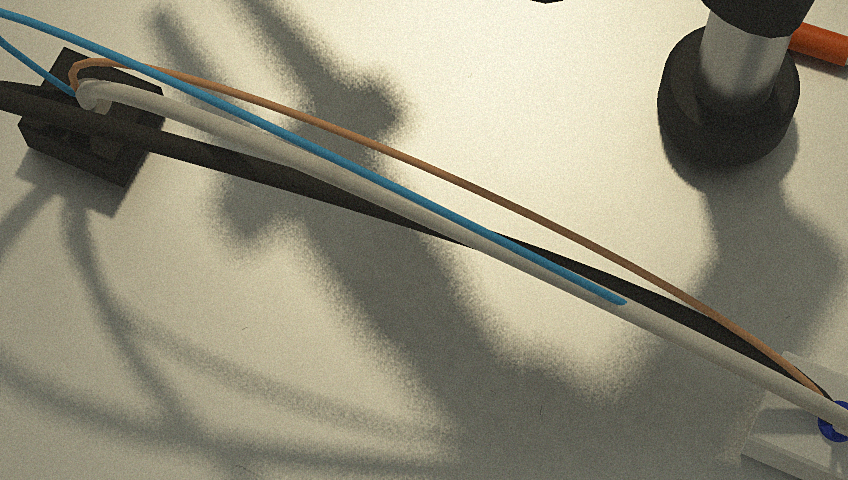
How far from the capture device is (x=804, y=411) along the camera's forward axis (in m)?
0.936

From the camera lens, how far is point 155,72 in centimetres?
76.7

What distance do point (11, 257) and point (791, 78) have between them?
43.2 cm

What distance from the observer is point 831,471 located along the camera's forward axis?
92.5 centimetres

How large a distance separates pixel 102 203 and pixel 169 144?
163 mm

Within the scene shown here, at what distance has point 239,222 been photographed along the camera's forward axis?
3.313 ft

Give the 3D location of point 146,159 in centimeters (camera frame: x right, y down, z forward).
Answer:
(-15.3, -4.4, 102.4)

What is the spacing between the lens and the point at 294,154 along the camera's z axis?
2.734 ft

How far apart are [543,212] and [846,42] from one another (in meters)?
0.195

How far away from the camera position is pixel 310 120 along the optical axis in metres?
0.874

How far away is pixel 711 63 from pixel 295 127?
0.765 ft

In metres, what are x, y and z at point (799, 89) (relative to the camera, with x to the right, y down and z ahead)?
(0.203, -0.081, 1.002)

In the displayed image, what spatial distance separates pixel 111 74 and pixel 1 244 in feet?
0.360

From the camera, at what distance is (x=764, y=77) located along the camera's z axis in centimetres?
95.6

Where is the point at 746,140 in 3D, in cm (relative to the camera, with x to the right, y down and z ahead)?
(17.2, -5.3, 99.0)

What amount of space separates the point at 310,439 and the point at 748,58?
297 mm

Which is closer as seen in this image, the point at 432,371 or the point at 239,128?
the point at 239,128

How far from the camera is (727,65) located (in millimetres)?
945

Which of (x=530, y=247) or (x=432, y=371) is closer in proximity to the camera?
(x=530, y=247)

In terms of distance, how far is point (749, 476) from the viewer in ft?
3.133

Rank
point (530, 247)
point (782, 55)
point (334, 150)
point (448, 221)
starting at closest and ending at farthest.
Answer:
point (448, 221) → point (530, 247) → point (782, 55) → point (334, 150)

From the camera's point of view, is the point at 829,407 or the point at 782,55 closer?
the point at 829,407

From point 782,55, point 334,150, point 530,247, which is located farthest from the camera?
point 334,150
